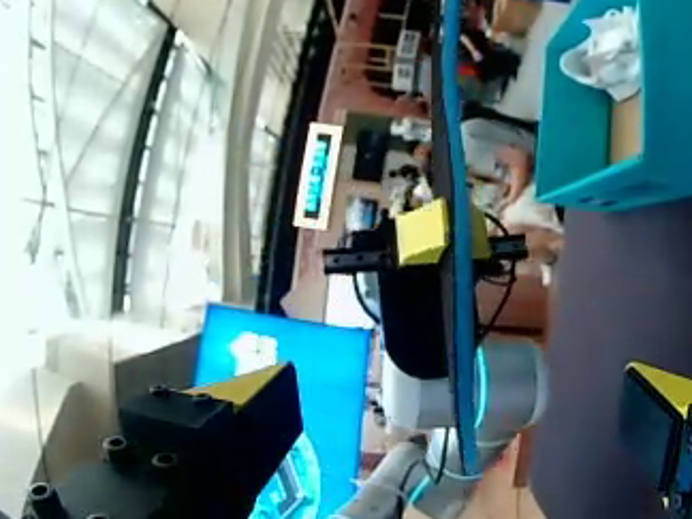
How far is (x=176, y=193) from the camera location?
6.136 m

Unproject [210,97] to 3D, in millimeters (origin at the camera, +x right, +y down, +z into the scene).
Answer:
(-2052, -2223, 6009)

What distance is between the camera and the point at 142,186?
5.739 meters

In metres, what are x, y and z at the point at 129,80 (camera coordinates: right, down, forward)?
(-3.073, -2.231, 5.259)

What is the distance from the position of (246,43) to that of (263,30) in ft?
1.074

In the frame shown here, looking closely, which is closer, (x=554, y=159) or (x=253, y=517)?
(x=554, y=159)

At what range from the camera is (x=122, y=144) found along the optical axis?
5.405 meters

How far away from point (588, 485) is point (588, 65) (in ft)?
2.337

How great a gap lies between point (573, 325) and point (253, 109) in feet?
20.588

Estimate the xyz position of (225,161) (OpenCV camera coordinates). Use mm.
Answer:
(-1830, -1380, 6410)

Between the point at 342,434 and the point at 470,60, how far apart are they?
4.381 metres

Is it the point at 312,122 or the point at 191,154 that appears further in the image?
the point at 312,122

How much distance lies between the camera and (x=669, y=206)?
482 millimetres

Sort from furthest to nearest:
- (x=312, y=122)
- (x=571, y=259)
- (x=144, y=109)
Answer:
1. (x=312, y=122)
2. (x=144, y=109)
3. (x=571, y=259)

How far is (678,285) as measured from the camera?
17.78 inches

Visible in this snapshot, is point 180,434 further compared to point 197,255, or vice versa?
point 197,255

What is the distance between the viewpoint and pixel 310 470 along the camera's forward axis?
1.508 m

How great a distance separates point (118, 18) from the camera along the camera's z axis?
4786 mm

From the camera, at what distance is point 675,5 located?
1.067ft

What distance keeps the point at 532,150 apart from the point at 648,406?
6.507ft

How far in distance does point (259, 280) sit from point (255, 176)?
1.652m

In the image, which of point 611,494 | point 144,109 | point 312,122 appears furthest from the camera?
point 312,122

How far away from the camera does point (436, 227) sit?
198 mm
